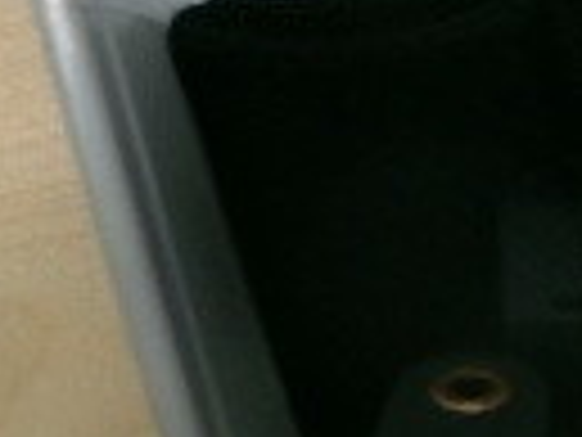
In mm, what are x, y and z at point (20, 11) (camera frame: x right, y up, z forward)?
(-37, 30, 147)

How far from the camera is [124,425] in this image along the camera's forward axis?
0.15 metres

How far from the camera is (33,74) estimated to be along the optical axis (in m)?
0.15

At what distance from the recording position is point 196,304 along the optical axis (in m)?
0.08

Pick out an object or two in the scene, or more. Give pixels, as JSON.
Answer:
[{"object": "black cloth pouch", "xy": [521, 173]}]

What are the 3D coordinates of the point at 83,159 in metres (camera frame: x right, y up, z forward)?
(-0.013, 0.004, 0.070)

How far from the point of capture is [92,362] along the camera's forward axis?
6.00 inches

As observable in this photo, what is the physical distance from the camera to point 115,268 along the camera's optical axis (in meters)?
0.07

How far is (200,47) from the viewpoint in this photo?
7.9 centimetres

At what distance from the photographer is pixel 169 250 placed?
0.243ft

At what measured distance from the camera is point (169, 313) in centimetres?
7.2
